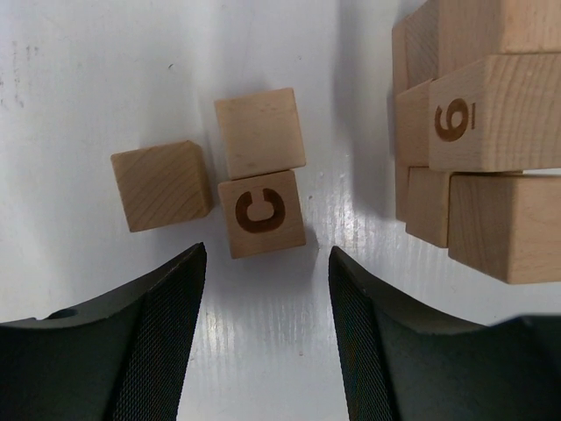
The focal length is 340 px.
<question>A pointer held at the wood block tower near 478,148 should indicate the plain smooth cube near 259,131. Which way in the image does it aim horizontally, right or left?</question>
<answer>left</answer>
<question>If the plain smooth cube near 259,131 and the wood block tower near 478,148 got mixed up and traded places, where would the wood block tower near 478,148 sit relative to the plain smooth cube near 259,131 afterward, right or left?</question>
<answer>left</answer>
